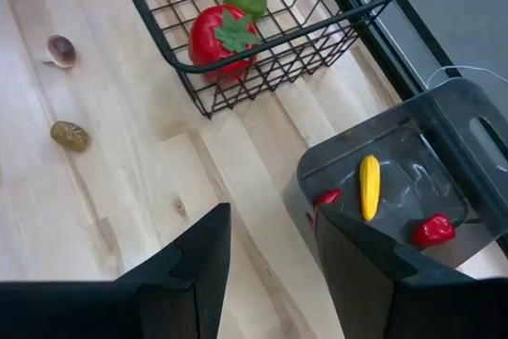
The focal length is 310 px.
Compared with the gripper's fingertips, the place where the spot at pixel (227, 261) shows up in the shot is lower.
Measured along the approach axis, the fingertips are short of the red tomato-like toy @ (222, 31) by 20 cm.
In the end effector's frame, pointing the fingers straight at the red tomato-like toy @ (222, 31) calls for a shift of 4 cm left and 7 cm up.
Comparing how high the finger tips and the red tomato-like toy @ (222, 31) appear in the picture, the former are lower.
